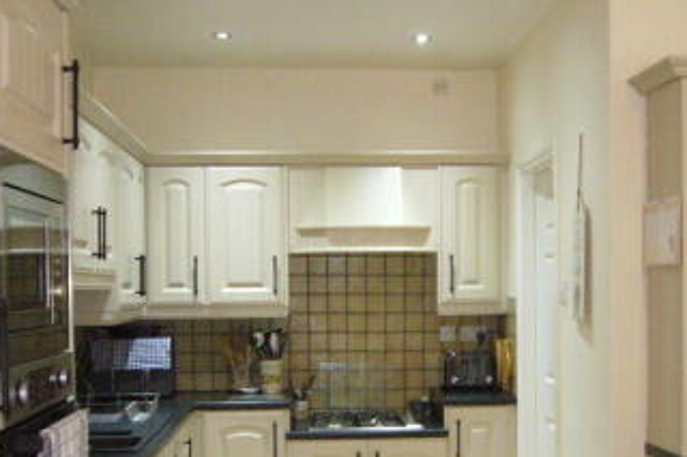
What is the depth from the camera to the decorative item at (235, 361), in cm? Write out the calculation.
Opposite edges: (232, 335), (248, 393)
Physical span parallel to the image plane ~ 31.8 cm
Span in pixels = sqrt((248 - 232)**2 + (393 - 335)**2) = 60 px
Focal length ~ 1010 px
Distance = focal length * physical span / span in pixels = 1010 * 31.8 / 60 = 535.3 cm
